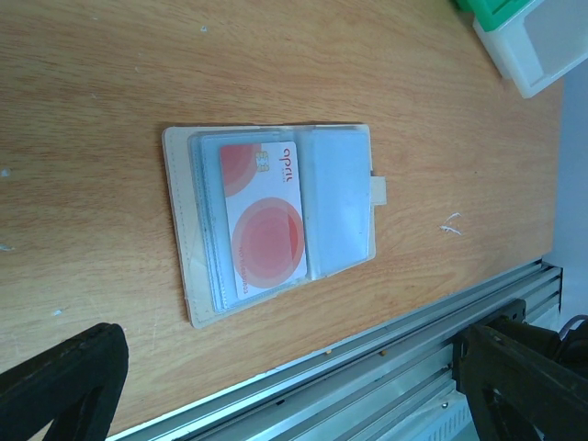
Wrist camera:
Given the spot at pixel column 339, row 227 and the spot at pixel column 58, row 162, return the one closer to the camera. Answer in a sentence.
Of the spot at pixel column 339, row 227 and the spot at pixel column 58, row 162, the shallower in depth is the spot at pixel column 58, row 162.
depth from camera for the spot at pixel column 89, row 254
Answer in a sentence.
From the lens, the spot at pixel column 89, row 254 is about 16 cm away.
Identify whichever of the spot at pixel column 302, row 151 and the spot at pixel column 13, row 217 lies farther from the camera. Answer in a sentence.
Of the two, the spot at pixel column 302, row 151 and the spot at pixel column 13, row 217, the farther is the spot at pixel column 302, row 151.
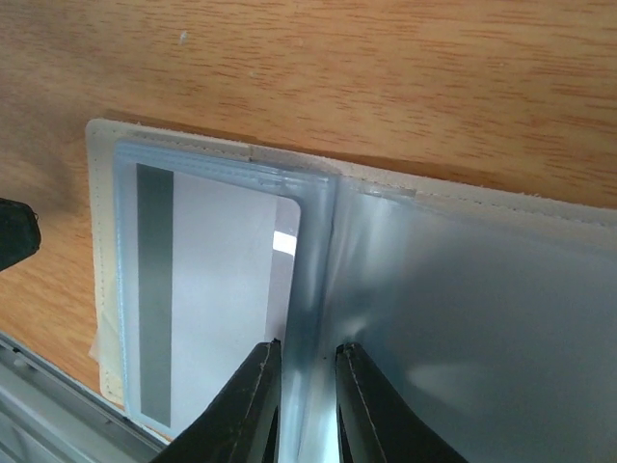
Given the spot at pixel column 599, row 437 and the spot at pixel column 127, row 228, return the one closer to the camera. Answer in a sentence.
Of the spot at pixel column 599, row 437 and the spot at pixel column 127, row 228, the shallower in depth is the spot at pixel column 599, row 437.
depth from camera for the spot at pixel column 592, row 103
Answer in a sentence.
From the lens, the spot at pixel column 592, row 103 is about 7 cm away.
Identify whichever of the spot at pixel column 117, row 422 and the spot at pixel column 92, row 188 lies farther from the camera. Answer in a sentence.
Of the two, the spot at pixel column 117, row 422 and the spot at pixel column 92, row 188, the farther is the spot at pixel column 117, row 422.
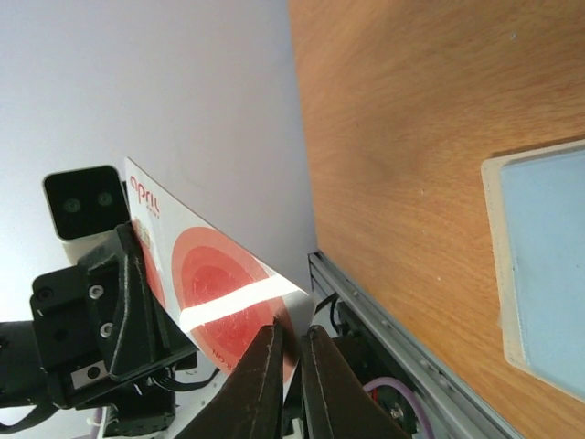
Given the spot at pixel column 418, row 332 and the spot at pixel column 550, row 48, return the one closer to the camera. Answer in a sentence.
Of the spot at pixel column 418, row 332 and the spot at pixel column 550, row 48, the shallower in depth is the spot at pixel column 550, row 48.
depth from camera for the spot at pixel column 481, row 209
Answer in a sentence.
From the lens, the spot at pixel column 481, row 209 is about 19 cm away.
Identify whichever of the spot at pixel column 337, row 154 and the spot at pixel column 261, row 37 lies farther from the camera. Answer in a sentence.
Of the two, the spot at pixel column 337, row 154 and the spot at pixel column 261, row 37, the farther is the spot at pixel column 261, row 37.
